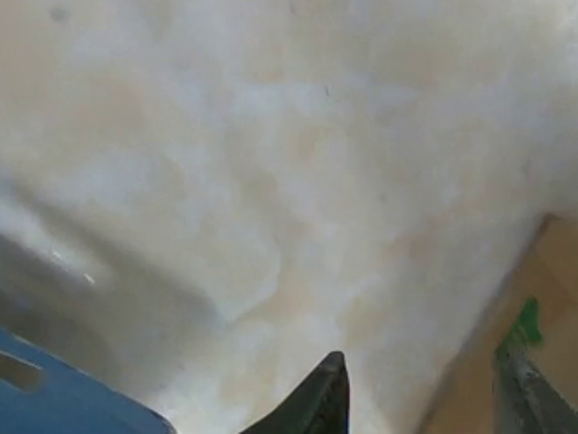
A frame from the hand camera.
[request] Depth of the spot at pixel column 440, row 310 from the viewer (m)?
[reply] ~0.226 metres.
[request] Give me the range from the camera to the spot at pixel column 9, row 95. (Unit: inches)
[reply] ~8.2 inches.
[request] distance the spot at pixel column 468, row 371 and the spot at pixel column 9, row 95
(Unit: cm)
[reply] ~14.8 centimetres.
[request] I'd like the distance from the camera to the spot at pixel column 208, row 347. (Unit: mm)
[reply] ~228 millimetres.
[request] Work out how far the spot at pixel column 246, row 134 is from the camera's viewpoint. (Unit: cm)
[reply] ~21.1 centimetres.
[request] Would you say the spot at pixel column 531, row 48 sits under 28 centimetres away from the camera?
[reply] Yes.
